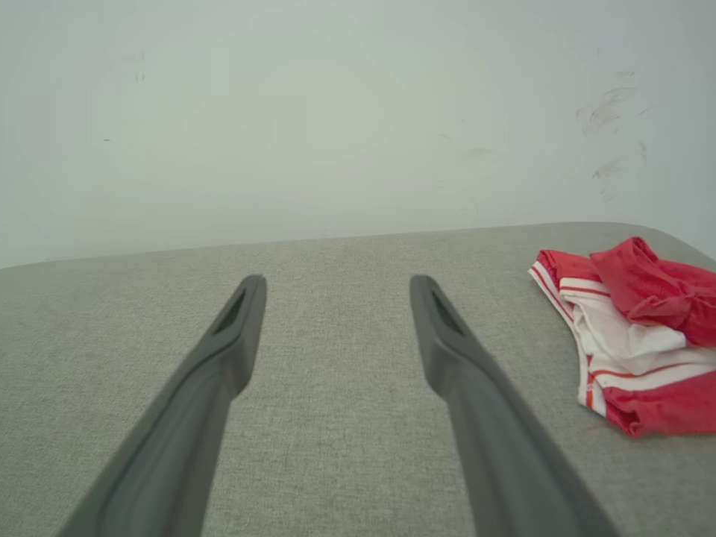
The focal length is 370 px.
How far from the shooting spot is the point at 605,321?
27.7 centimetres

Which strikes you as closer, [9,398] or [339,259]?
[9,398]

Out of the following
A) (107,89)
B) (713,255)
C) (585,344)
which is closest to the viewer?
(585,344)

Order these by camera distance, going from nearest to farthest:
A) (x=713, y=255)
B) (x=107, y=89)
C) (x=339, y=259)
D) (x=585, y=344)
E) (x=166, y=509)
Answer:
(x=166, y=509) < (x=585, y=344) < (x=339, y=259) < (x=107, y=89) < (x=713, y=255)

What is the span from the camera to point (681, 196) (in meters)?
0.62

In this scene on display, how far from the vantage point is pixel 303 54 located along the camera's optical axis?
21.78 inches

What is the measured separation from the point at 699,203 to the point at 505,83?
1.292ft

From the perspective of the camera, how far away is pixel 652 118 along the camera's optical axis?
567 mm

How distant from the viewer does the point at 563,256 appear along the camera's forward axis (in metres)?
0.34

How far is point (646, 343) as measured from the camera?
23.2cm

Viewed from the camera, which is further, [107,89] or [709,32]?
[107,89]

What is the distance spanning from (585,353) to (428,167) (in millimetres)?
435

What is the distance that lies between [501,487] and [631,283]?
261mm

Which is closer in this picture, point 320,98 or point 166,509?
point 166,509

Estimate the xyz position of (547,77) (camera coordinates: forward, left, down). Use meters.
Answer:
(0.551, -0.282, -0.286)

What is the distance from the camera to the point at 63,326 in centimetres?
35.6

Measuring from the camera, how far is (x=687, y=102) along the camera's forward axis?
1.814ft

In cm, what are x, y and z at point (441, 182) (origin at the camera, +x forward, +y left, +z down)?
(63.5, -14.1, -14.9)

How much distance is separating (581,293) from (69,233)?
0.91m

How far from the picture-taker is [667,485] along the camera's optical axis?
0.636 feet

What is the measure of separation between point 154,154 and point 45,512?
0.60 meters

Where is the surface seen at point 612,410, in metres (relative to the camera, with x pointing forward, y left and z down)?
(0.222, -0.151, 0.084)

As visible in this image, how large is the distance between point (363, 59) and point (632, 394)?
0.54 meters
